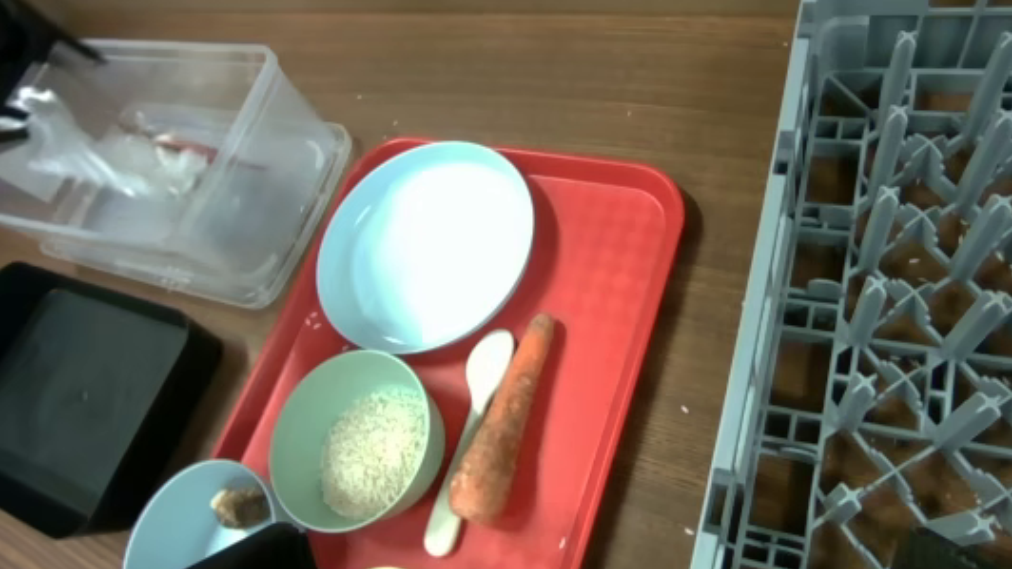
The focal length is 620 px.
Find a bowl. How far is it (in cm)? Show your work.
Location: (179, 533)
Endpoints: (128, 547), (261, 482)
Size in the image = sqrt((261 - 128)^2 + (547 - 482)^2) = 148 px
True size ≈ 9.7 cm
Distance from the camera = focal length * true size / size in the image = 620 * 9.7 / 148 = 40.6 cm
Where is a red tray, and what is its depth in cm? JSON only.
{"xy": [607, 204], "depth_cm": 46.7}
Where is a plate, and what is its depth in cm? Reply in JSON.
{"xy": [428, 235], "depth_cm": 49.8}
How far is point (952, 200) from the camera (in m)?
0.391
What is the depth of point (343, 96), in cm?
59.2
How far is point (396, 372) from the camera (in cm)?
42.9
